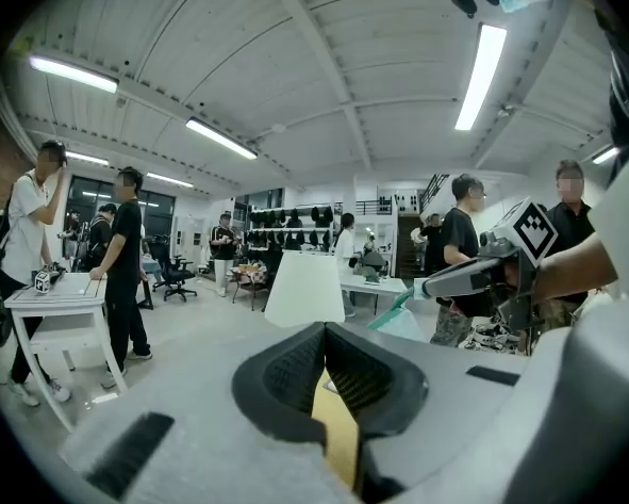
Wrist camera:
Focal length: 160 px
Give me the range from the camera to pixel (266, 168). The depth is 130.1 in.
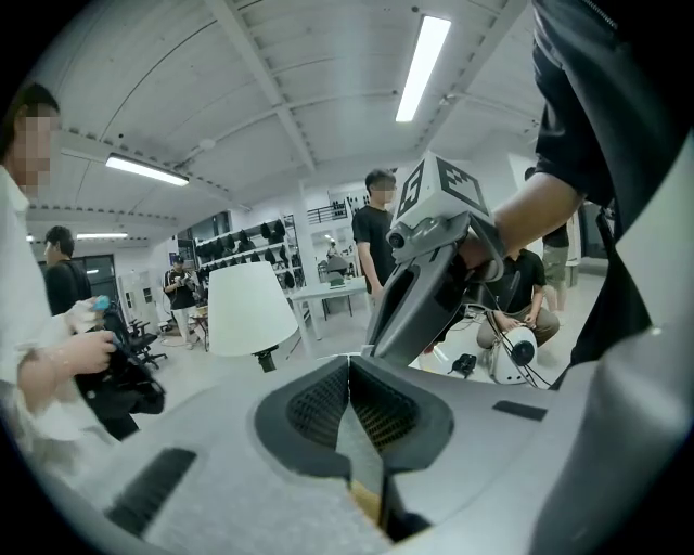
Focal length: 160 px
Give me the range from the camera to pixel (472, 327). The depth is 71.5 in.
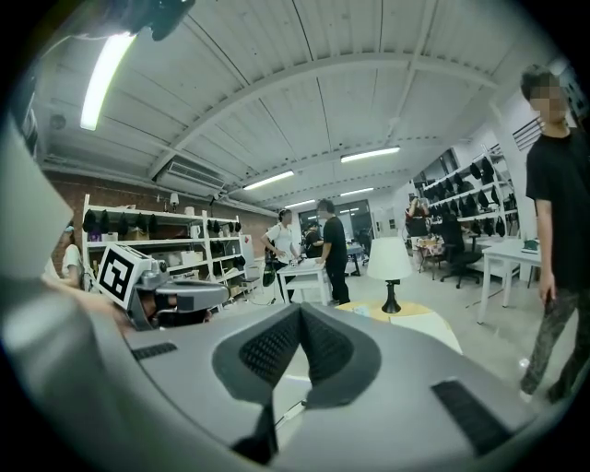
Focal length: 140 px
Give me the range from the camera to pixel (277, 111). The depth is 62.1 in.
